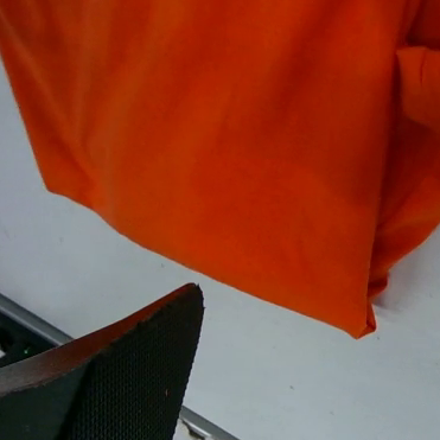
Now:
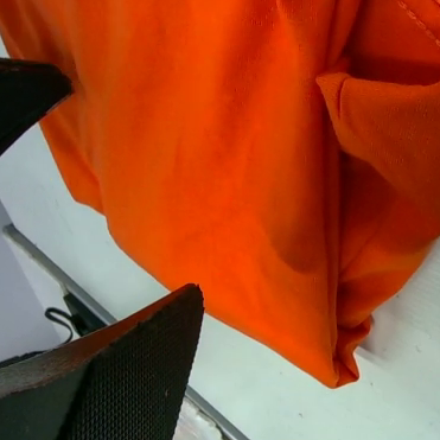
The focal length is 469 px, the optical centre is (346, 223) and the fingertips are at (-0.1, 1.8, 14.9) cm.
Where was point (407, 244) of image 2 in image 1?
out of view
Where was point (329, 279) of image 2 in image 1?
[372, 232]
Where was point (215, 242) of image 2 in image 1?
[251, 210]
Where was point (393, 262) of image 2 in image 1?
[429, 211]
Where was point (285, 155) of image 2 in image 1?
[355, 120]
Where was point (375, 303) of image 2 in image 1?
[402, 254]
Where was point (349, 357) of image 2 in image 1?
[369, 310]
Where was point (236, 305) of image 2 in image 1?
[272, 267]
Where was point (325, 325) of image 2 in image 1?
[363, 276]
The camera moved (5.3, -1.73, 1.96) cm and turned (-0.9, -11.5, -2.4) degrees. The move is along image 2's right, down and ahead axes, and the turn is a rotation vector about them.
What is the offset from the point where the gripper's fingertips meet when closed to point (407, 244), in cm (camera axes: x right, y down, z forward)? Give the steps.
In image 1: out of view, so can't triangulate
Depth ≈ 14.6 cm
Right of the camera = (x − centre x) × depth / focal length = (407 − 346) × 14.6 / 469 = 1.9 cm
Down from the camera = (y − centre y) × depth / focal length = (244 − 223) × 14.6 / 469 = 0.7 cm
From the fingertips = (right, down, depth) − fingertips = (1.9, 0.7, 14.6) − (-0.1, 1.8, 14.9) = (2.0, -1.1, -0.3) cm
Between the fingers? maybe
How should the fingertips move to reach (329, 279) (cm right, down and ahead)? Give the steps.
In image 1: (372, 232)
Lens distortion: small
Corrected for the turn = (372, 232) rotated by (0.9, 11.5, 2.4) degrees = (468, 228)
Disparity in x = 468 − 329 = 139 px
Pixels from centre = 468 − 346 = 122 px
Depth = (focal length × move right − pixels from centre × move ahead) / disparity = (469 × 5.3 − 122 × 1.96) / 139 = (2485.7 − 239.12) / 139 = 2246.58 / 139 = 16.2 cm
Right of the camera = (x − centre x) × depth / focal length = (329 − 346) × 16.2 / 469 = -0.6 cm
Down from the camera = (y − centre y) × depth / focal length = (279 − 223) × 16.2 / 469 = 1.9 cm
From the fingertips = (right, down, depth) − fingertips = (-0.6, 1.9, 16.2) − (-0.1, 1.8, 14.9) = (-0.5, 0.1, 1.3) cm
Between the fingers? maybe
